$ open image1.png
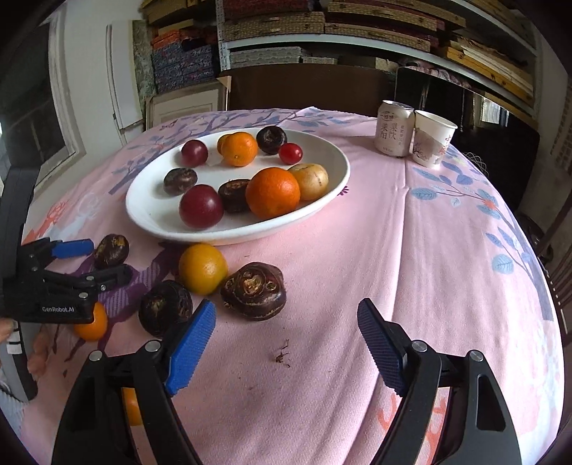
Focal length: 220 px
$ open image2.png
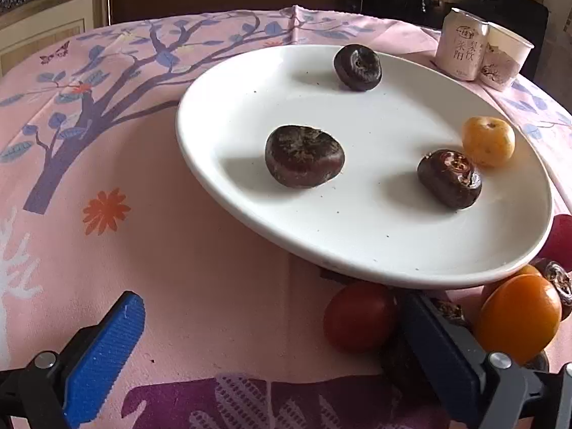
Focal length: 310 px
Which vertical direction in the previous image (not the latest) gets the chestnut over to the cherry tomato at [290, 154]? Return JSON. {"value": "up"}
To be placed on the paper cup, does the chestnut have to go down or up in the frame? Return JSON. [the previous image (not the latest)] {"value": "up"}
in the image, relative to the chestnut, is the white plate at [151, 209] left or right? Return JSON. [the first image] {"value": "left"}
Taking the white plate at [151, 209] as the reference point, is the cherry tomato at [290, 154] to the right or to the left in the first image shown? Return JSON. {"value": "right"}
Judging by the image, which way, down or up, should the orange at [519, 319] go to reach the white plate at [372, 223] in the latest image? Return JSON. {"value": "up"}
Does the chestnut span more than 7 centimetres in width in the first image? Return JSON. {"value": false}
